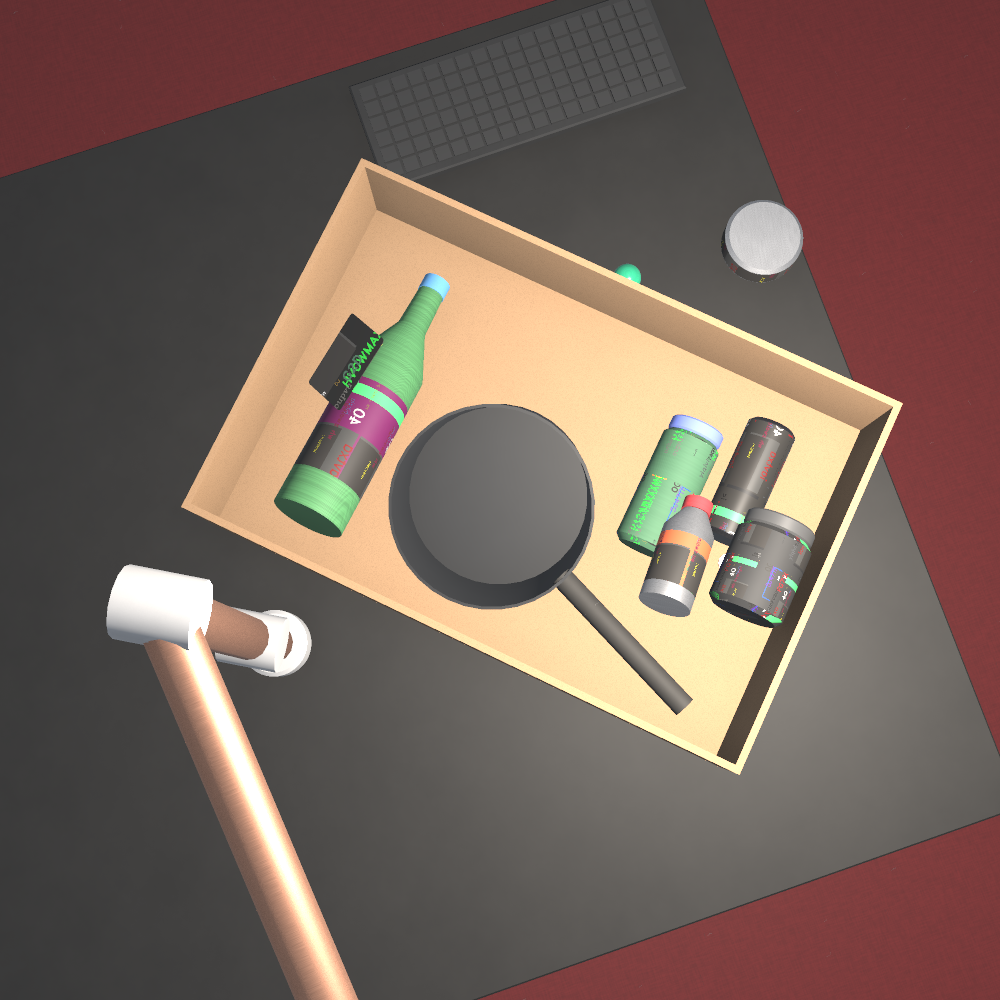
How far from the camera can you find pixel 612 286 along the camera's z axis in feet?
4.171

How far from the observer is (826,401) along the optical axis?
1307 mm

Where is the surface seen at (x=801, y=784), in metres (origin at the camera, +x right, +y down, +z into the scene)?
(0.315, 0.297, 1.295)

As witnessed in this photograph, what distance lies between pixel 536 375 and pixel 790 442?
281 millimetres

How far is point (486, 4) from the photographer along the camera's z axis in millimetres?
2287

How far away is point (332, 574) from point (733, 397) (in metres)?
0.479

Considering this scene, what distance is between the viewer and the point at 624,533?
4.200ft

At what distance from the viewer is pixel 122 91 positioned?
2267 millimetres

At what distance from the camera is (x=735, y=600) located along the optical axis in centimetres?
120.8

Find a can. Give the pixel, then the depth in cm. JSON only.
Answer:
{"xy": [761, 241], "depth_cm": 134.4}

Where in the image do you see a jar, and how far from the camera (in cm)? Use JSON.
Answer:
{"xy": [763, 567], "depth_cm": 120.8}

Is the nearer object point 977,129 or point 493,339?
point 493,339

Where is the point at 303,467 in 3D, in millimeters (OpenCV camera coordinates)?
(-195, -32, 1230)

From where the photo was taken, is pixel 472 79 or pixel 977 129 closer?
pixel 472 79

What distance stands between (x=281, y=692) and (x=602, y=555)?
1.216ft

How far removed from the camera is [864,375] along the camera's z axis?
7.153ft

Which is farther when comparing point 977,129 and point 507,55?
point 977,129

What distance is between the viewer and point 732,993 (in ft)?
6.665

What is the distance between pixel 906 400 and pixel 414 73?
1.163 metres
